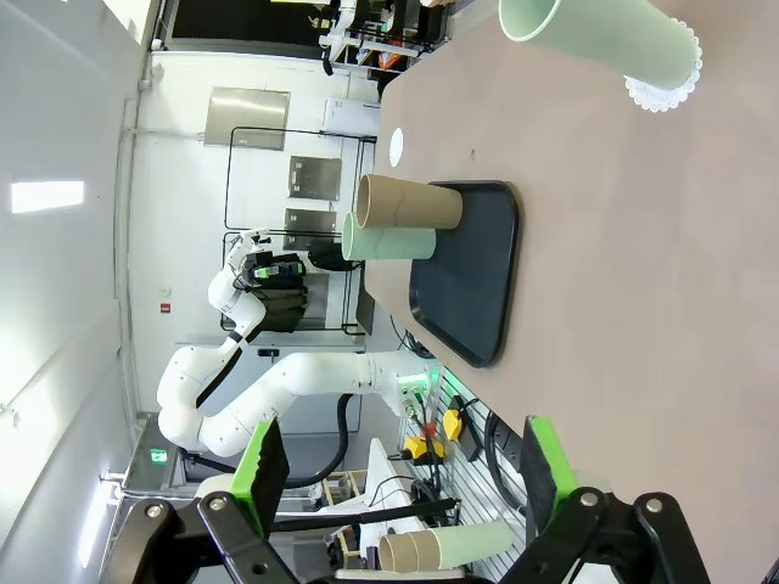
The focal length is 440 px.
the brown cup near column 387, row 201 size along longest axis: 169 mm
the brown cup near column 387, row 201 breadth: 70 mm
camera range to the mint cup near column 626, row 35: 242 mm
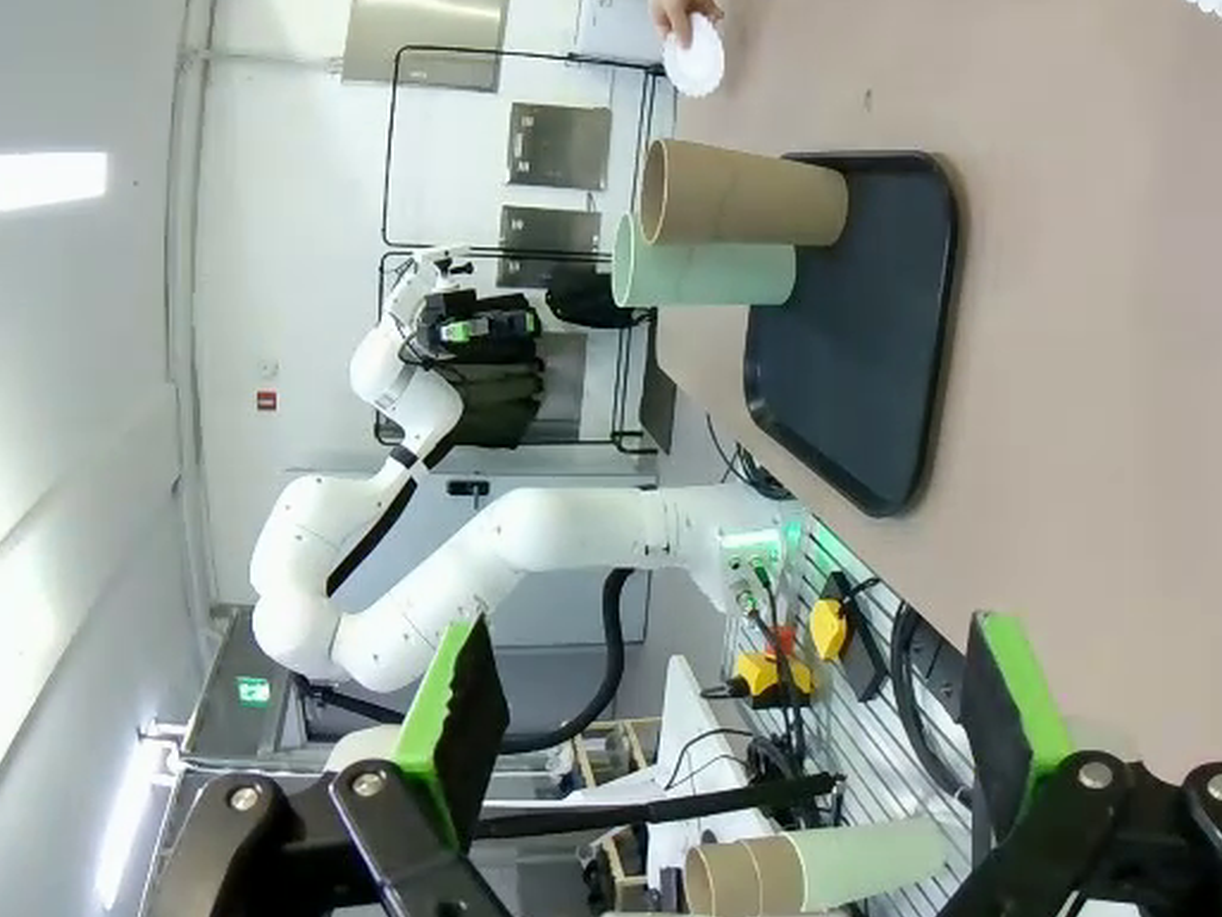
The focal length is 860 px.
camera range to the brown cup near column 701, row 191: 636 mm
